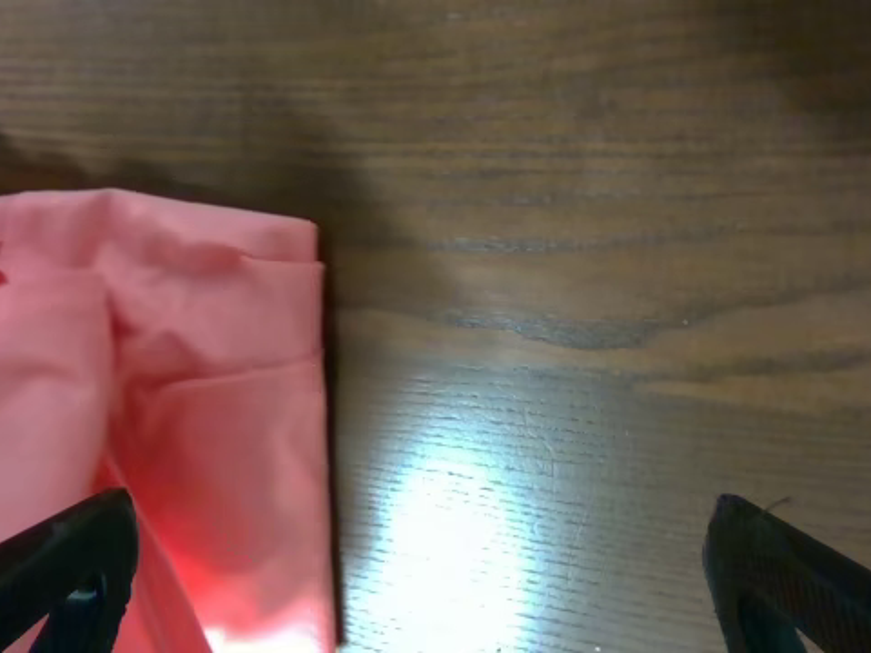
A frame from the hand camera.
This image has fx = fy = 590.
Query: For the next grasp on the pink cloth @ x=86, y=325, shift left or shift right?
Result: left
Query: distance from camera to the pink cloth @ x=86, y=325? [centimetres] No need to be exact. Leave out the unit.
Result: 23
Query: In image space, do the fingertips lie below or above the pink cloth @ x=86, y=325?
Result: below
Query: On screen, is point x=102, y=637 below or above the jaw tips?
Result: below
